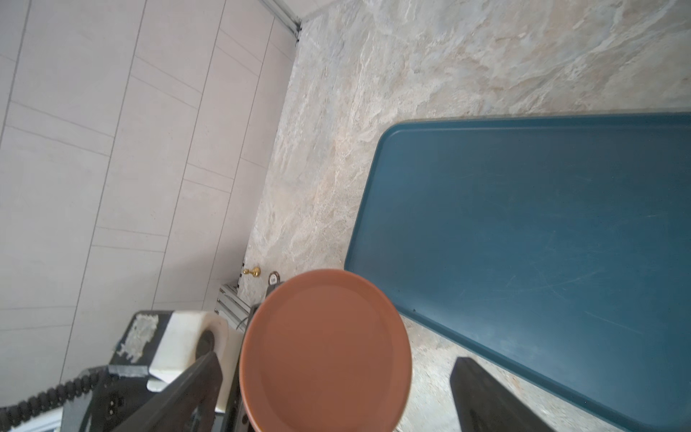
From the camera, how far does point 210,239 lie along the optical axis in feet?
2.162

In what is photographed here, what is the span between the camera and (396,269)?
381mm

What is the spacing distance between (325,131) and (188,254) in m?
0.455

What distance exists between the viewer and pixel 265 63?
2.161ft

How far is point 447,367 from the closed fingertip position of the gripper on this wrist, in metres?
0.297

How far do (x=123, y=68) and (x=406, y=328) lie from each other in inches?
27.17

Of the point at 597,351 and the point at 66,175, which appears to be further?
the point at 66,175

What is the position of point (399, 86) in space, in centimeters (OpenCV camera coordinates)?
(11.5, -23.6, 42.8)

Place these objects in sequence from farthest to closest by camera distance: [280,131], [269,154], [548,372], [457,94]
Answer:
[269,154]
[280,131]
[457,94]
[548,372]

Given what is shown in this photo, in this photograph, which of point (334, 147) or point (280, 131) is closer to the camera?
point (334, 147)

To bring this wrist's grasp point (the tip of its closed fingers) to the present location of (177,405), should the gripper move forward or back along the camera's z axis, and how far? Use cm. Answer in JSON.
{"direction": "back", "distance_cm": 2.6}

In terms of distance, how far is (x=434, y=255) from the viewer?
347 millimetres

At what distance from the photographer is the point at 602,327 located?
0.237 metres

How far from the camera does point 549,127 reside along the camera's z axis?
0.934 ft

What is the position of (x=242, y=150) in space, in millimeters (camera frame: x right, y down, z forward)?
(-255, -202, 667)

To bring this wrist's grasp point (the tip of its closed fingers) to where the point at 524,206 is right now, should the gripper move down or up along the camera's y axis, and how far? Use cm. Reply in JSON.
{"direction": "up", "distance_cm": 7.6}

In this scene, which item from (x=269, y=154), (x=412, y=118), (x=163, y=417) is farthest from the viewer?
(x=269, y=154)

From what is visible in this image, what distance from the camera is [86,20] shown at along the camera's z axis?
0.432m

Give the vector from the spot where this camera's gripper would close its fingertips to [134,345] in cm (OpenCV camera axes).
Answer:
(-11.1, 0.9, 3.8)

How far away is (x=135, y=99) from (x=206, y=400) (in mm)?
630

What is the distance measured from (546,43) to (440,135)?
147 mm

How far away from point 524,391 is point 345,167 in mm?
402

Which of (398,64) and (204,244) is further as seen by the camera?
(204,244)

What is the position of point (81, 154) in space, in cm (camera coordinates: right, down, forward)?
(-48.2, -13.3, 46.2)

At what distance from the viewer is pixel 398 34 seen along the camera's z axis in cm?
44.3

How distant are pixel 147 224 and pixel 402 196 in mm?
565

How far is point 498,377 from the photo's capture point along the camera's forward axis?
11.29 inches
